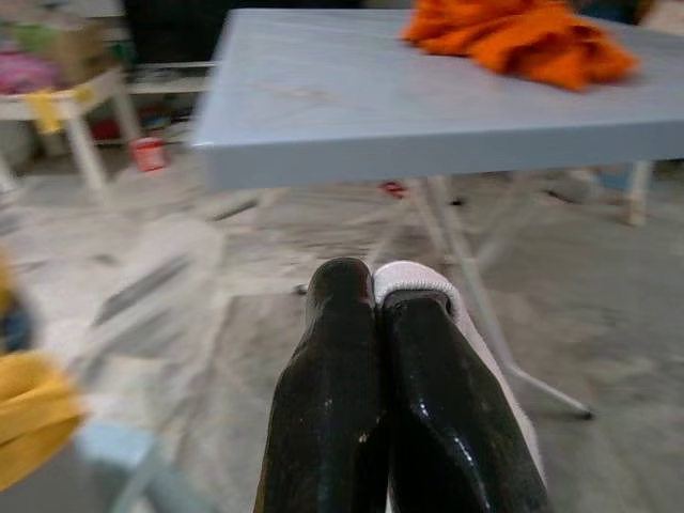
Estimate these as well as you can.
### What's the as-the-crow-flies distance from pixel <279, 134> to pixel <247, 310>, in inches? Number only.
37.6

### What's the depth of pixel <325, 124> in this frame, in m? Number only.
0.386

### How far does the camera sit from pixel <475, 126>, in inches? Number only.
15.4

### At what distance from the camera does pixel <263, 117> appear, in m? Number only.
0.403

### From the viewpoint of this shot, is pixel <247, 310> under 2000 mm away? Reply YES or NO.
YES

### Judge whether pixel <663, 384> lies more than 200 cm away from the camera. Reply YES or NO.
NO

